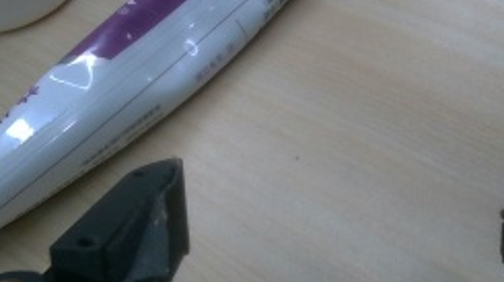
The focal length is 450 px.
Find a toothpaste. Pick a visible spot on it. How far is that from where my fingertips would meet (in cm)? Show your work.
Where the fingertips would meet: at (339, 180), depth ≈ 11.2 cm
Toothpaste: at (167, 42), depth ≈ 14.7 cm
Forward = object depth - fingertip depth = 14.7 - 11.2 = 3.5 cm
Right of the fingertips ≈ -5.4 cm
Down from the fingertips ≈ -4.3 cm
Straight-line distance = √(forward² + right² + down²) = √(3.5² + (-5.4)² + (-4.3)²) = 7.7 cm
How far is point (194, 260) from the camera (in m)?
0.135
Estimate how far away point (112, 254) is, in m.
0.064
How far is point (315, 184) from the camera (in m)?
0.145
